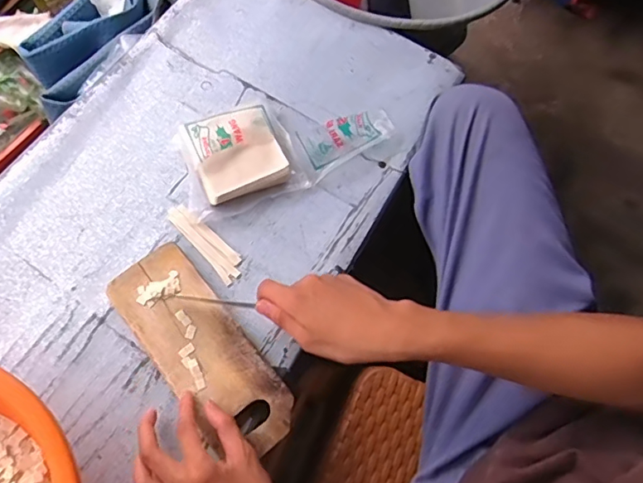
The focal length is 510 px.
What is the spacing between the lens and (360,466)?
0.604 m

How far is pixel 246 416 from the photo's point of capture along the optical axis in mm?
530

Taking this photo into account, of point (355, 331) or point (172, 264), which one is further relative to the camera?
point (172, 264)

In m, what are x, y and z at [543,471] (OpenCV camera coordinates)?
(0.176, 0.184, 0.440)

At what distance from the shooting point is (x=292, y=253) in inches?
23.20

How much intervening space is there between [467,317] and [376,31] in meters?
0.444

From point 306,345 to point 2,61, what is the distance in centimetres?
82.1

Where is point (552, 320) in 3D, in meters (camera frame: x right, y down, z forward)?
(0.185, 0.062, 0.433)

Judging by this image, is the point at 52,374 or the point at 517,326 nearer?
the point at 517,326

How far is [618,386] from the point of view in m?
0.433

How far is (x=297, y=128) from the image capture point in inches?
24.68

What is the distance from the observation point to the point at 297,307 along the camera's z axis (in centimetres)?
46.9

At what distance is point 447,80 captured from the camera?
2.253ft

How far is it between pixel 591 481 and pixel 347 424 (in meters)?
0.260

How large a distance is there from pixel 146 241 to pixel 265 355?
185 mm

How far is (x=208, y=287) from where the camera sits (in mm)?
549

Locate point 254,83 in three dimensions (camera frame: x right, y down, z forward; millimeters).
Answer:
(-89, -210, 652)

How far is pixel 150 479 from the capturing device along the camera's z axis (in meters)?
0.451

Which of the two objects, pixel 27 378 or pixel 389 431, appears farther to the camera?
pixel 389 431

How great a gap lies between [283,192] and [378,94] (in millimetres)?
195

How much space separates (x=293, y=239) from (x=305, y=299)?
0.460ft

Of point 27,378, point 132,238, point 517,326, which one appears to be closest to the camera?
point 517,326

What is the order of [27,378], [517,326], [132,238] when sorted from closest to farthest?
1. [517,326]
2. [27,378]
3. [132,238]
